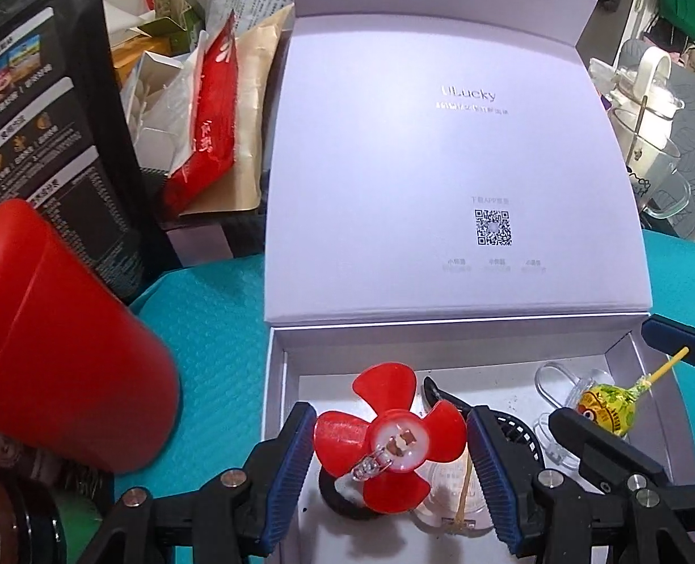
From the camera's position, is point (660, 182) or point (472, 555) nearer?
point (472, 555)

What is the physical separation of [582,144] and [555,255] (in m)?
0.086

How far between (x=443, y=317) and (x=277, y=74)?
0.190m

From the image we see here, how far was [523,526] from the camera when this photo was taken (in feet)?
0.167

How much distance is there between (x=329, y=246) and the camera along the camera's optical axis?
6.38 inches

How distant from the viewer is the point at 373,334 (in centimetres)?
16.4

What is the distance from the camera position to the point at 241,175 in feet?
0.652

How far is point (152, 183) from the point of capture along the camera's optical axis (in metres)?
0.205

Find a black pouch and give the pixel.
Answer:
(33,124)

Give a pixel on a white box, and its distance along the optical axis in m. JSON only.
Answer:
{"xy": [277, 390], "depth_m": 0.153}

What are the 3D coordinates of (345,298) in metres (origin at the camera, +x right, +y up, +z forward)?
(-0.001, -0.007, 0.158)

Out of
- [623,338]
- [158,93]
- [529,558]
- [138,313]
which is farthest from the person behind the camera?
[138,313]

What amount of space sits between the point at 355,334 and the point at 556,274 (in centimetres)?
10.7

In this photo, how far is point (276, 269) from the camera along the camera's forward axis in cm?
16.2

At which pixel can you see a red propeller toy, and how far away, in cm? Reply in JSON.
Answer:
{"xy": [384, 447], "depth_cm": 9.0}

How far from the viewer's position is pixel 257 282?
0.234 metres

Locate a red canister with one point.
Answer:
[50, 345]

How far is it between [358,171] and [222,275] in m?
0.128

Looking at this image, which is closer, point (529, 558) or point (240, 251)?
point (529, 558)

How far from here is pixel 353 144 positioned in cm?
17.2

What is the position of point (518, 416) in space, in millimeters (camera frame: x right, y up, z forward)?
(99, -78, 175)
